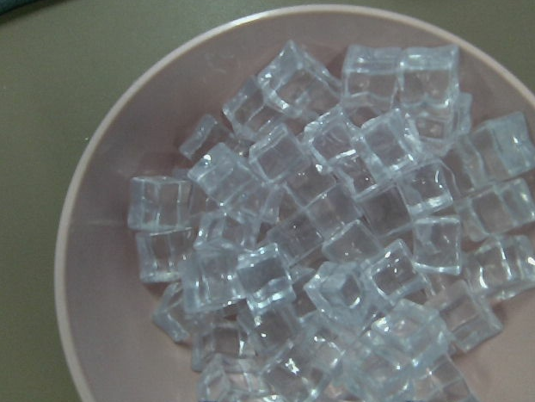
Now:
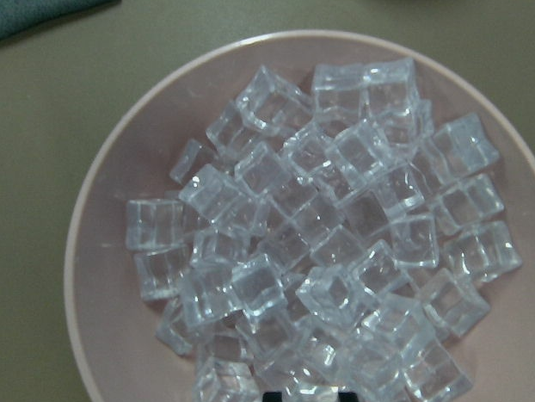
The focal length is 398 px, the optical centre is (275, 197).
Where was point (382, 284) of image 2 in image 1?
[395, 286]
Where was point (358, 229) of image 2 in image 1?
[376, 226]
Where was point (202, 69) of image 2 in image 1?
[224, 37]
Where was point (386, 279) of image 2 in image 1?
[400, 282]
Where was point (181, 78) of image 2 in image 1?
[200, 46]
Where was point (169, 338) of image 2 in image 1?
[167, 324]
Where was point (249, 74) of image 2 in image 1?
[275, 49]
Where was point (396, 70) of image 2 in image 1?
[438, 57]
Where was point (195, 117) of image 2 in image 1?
[212, 90]
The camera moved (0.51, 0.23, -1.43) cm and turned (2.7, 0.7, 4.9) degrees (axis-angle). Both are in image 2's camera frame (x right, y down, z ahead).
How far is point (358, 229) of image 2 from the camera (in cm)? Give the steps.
Match in image 1: (376, 226)
Lens distortion: small
With the camera's turn undone = (376, 226) rotated by (-2.7, -0.7, -4.9) degrees = (374, 236)
Disparity in x = 374 - 358 = 16 px
Pixels from centre = 374 - 275 = 99 px
Depth = (focal length × move right - pixels from centre × move ahead) / disparity = (398 × 0.51 - 99 × (-1.43)) / 16 = (202.98 - (-141.57)) / 16 = 344.55 / 16 = 21.5 cm
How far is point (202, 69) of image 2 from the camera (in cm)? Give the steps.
Match in image 1: (224, 37)
Lens distortion: small
With the camera's turn undone = (224, 37) rotated by (-2.7, -0.7, -4.9) degrees = (207, 63)
Disparity in y = 63 - 69 = -6 px, too small to triangulate
Estimated depth ≈ 18.1 cm
